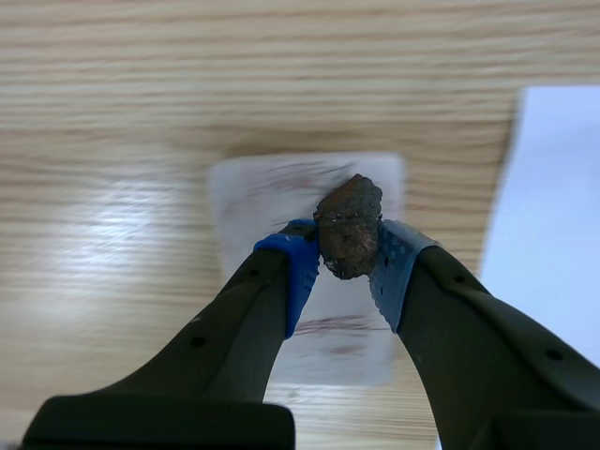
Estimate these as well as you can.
Operator: depth from camera for the plate at pixel (x=266, y=187)
Robot: Estimated at 116mm.
Operator: Tell me the distance from the viewpoint to the mineral at pixel (x=349, y=225).
Robot: It's about 131mm away.
Operator: The spot at pixel (x=565, y=276) is less than 60mm from camera, true? Return a boolean.
Robot: false
Operator: How far does the spot at pixel (x=97, y=118) lie from the point of view of this shot?
Robot: Around 123mm.
Operator: what is distance of the spot at pixel (x=373, y=156) to the camera
Robot: Maybe 113mm.
Operator: does the spot at pixel (x=408, y=268) sit further than 62mm away from the lens
Return a boolean.
Robot: true
Operator: Tell which is farther away: the spot at pixel (x=101, y=239) or the spot at pixel (x=56, y=377).
Robot: It would be the spot at pixel (x=56, y=377).
Operator: What is the depth value of the spot at pixel (x=397, y=416)?
Robot: Approximately 181mm.
